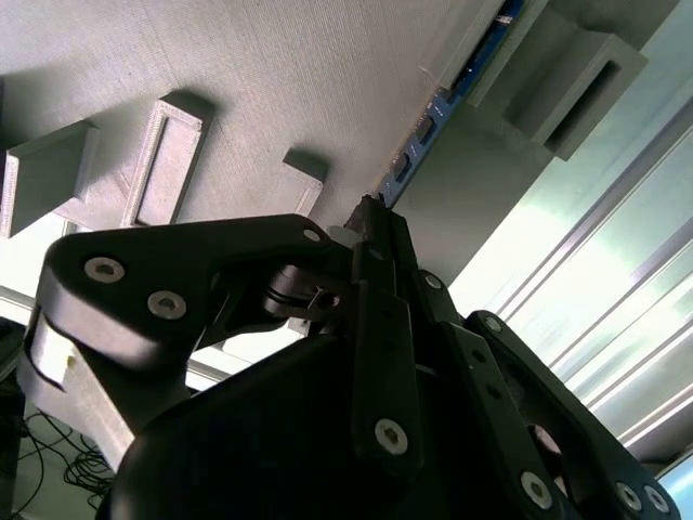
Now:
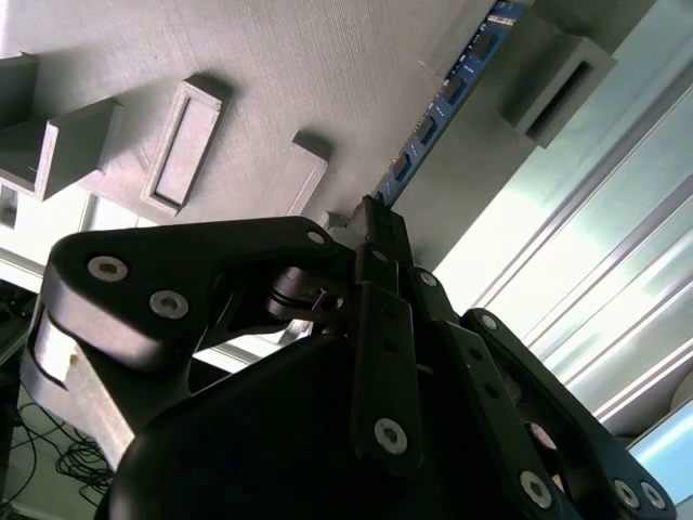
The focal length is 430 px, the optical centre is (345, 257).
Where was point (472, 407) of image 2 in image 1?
on the gripper
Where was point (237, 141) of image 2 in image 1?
[224, 162]
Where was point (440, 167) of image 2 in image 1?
[447, 183]
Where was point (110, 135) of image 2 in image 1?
[86, 160]
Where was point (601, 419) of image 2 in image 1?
[627, 441]
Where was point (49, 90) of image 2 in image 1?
[17, 113]
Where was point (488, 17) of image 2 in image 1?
[497, 18]
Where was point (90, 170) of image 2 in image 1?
[66, 198]
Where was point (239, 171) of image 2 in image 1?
[228, 194]
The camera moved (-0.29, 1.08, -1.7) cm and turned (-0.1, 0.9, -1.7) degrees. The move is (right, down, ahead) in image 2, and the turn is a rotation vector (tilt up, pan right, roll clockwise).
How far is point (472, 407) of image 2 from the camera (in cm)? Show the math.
Match in image 1: it moves with the camera, so can't triangulate
Depth by eye ≈ 7.7 cm
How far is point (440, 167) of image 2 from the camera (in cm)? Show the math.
Match in image 1: (447, 183)
Lens distortion: small
Without the rotation = (447, 183) rotated by (0.1, -0.9, 1.7) degrees = (442, 185)
Disparity in y = 185 − 167 = 18 px
Pixels from centre = 185 − 257 = -72 px
Depth = (focal length × move down − pixels from centre × move ahead) ÷ disparity = (430 × 1.08 − (-72) × (-1.7)) ÷ 18 = (464.4 − 122.4) ÷ 18 = 342 ÷ 18 = 19.0 cm
